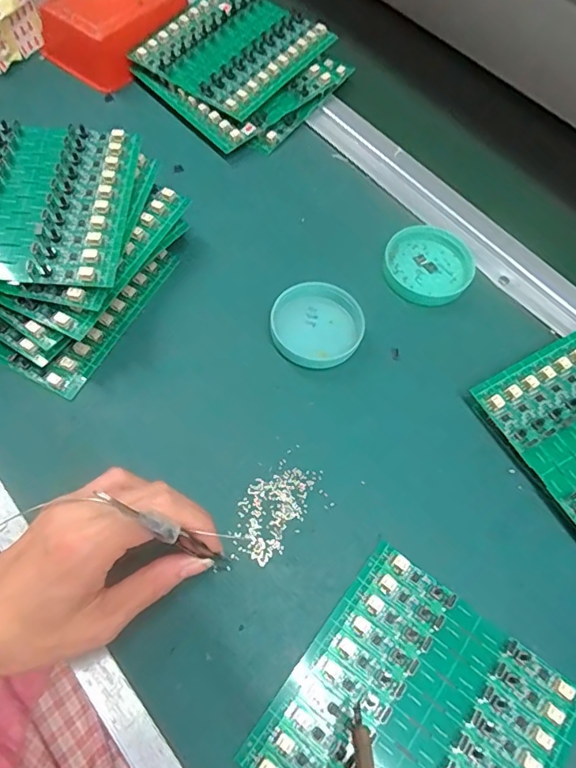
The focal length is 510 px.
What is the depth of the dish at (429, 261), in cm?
39.2
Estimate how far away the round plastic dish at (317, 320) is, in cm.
36.1
